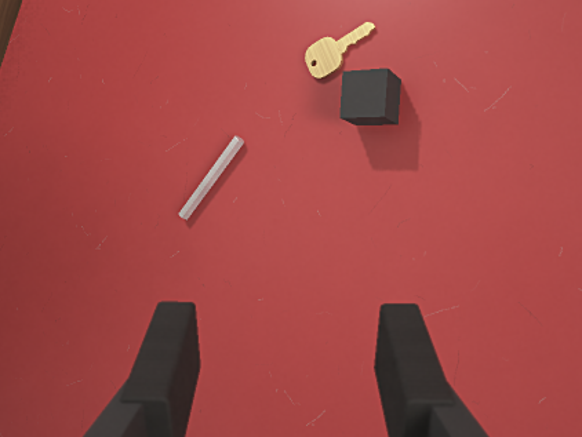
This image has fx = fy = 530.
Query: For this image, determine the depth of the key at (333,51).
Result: ~330 mm
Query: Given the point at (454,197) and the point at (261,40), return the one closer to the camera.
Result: The point at (454,197)
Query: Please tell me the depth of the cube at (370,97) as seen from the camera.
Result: ~294 mm
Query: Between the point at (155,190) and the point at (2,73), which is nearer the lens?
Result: The point at (155,190)
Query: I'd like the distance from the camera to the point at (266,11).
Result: ~356 mm
